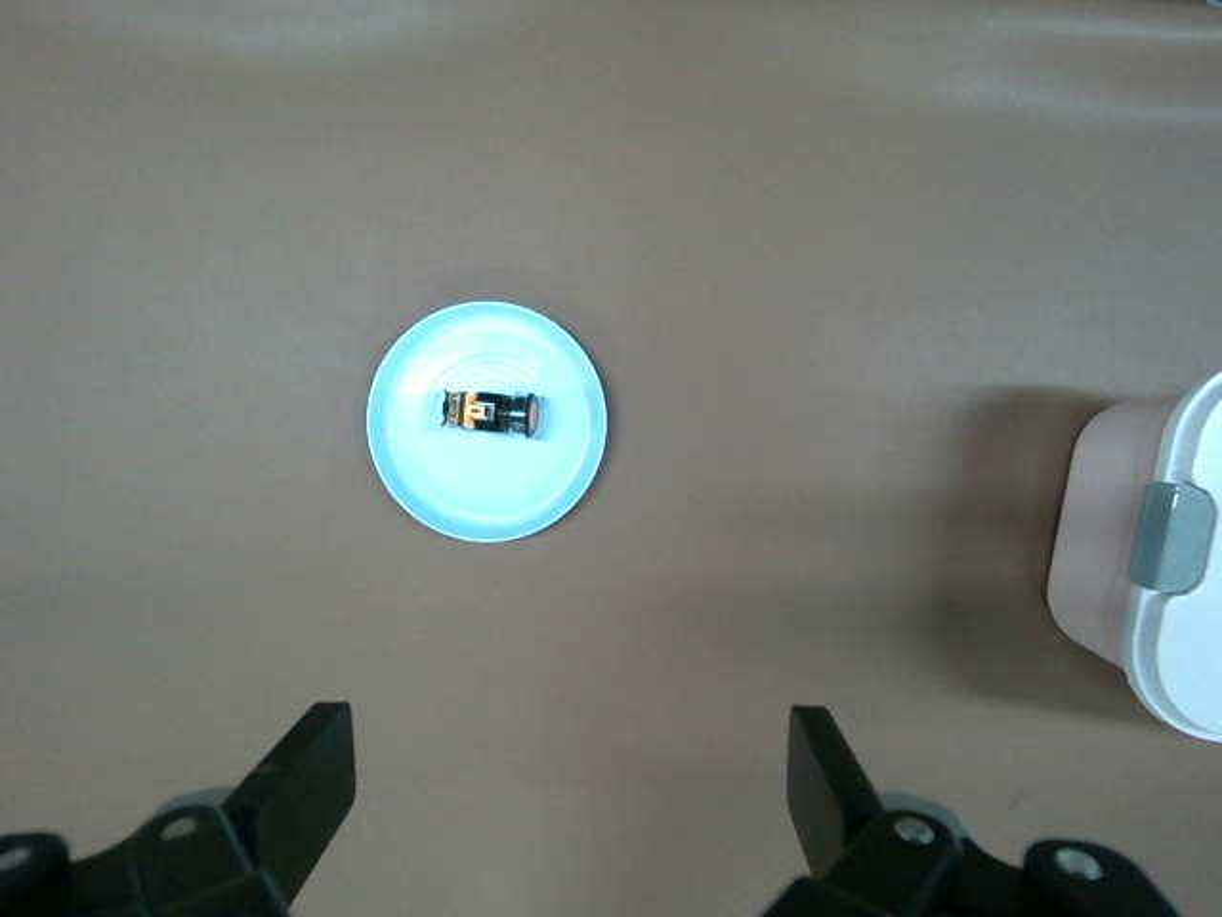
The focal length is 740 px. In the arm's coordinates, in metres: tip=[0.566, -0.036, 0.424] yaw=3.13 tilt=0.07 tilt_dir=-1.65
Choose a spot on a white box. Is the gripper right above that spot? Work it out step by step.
White box: at (1169, 631)
Spot straight below the gripper: (603, 533)
Offset right in the image ≈ 0.341 m
Offset up in the image ≈ -0.049 m
Image right, in the arm's axes = (cos(yaw), sin(yaw)) = (cos(3.13), sin(3.13)) = (-1.000, 0.012)
Image up, in the arm's axes = (-sin(yaw), cos(yaw)) = (-0.012, -1.000)
Move = offset right × image right + offset up × image up = 0.341 × (-1.000, 0.012) + (-0.049) × (-0.012, -1.000) = (-0.340, 0.053) m
Target = tip + move = (0.566, -0.036) + (-0.340, 0.053) = (0.226, 0.017) m
Length of the move = √((-0.340)² + 0.053²) = 0.344 m
Lined up (within 0.02 m)? 0.344 ≥ 0.02, so no
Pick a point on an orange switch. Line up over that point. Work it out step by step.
Orange switch: at (493, 411)
Spot straight below the gripper: (603, 533)
Offset right in the image ≈ -0.080 m
Offset up in the image ≈ 0.097 m
Image right, in the arm's axes = (cos(yaw), sin(yaw)) = (cos(3.13), sin(3.13)) = (-1.000, 0.012)
Image up, in the arm's axes = (-sin(yaw), cos(yaw)) = (-0.012, -1.000)
Move = offset right × image right + offset up × image up = -0.080 × (-1.000, 0.012) + 0.097 × (-0.012, -1.000) = (0.079, -0.098) m
Target = tip + move = (0.566, -0.036) + (0.079, -0.098) = (0.645, -0.134) m
Length of the move = √(0.079² + (-0.098)²) = 0.126 m
Lined up to begin with (within 0.02 m)? 0.126 ≥ 0.02, so no
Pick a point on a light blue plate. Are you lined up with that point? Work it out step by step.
Light blue plate: at (430, 490)
Spot straight below the gripper: (603, 533)
Offset right in the image ≈ -0.136 m
Offset up in the image ≈ 0.037 m
Image right, in the arm's axes = (cos(yaw), sin(yaw)) = (cos(3.13), sin(3.13)) = (-1.000, 0.012)
Image up, in the arm's axes = (-sin(yaw), cos(yaw)) = (-0.012, -1.000)
Move = offset right × image right + offset up × image up = -0.136 × (-1.000, 0.012) + 0.037 × (-0.012, -1.000) = (0.136, -0.039) m
Target = tip + move = (0.566, -0.036) + (0.136, -0.039) = (0.702, -0.075) m
Length of the move = √(0.136² + (-0.039)²) = 0.141 m
Lined up (within 0.02 m)? 0.141 ≥ 0.02, so no
